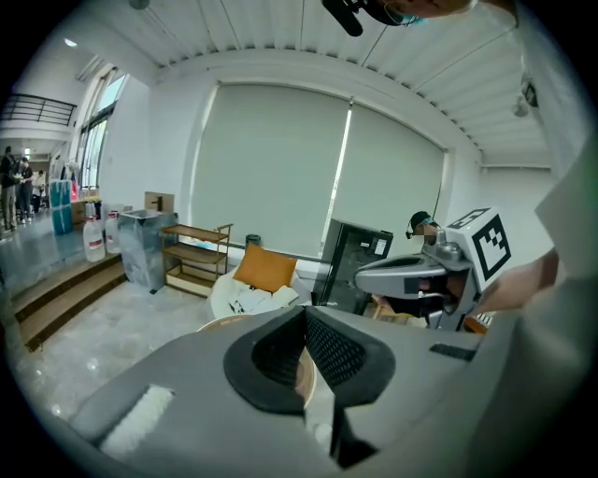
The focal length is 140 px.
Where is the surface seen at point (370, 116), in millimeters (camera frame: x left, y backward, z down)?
(-890, -1342, -1541)

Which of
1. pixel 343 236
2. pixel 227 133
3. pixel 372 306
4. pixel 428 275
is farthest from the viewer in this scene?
pixel 372 306

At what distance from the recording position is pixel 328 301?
39.90 inches

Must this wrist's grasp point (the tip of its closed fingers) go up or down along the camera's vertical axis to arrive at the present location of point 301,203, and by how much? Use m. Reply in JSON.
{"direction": "up", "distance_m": 0.445}

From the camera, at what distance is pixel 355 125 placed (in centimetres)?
138.1

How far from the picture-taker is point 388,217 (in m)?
1.696

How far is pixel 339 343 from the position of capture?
0.064 m

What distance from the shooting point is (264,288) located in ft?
4.217

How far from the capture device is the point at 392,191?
160.6 cm

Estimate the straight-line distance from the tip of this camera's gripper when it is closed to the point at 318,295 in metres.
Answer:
1.175

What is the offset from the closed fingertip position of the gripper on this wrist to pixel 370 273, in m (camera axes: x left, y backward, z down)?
(-0.074, -0.043, -0.011)

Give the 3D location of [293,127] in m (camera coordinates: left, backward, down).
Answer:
(0.074, -1.377, -1.270)

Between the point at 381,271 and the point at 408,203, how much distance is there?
2127mm

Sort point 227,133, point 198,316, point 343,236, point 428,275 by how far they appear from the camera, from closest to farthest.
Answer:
1. point 428,275
2. point 343,236
3. point 198,316
4. point 227,133

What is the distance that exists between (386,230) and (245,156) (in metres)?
2.021

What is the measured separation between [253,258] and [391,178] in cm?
193.6

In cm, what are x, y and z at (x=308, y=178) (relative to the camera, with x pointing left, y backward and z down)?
(-9.8, -154.4, -67.6)

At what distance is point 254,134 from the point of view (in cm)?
138.1

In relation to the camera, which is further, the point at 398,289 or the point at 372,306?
the point at 372,306

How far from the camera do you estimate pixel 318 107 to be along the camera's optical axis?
131.2 centimetres

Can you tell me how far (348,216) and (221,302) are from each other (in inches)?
63.59

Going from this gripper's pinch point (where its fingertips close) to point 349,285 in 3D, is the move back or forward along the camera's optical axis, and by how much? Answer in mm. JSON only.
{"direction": "forward", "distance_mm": 876}

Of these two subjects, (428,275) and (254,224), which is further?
(254,224)

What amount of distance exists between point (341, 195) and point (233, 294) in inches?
61.51

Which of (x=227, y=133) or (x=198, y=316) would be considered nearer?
(x=198, y=316)

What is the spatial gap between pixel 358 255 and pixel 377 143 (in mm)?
1515

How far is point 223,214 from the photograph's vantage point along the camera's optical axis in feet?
5.294
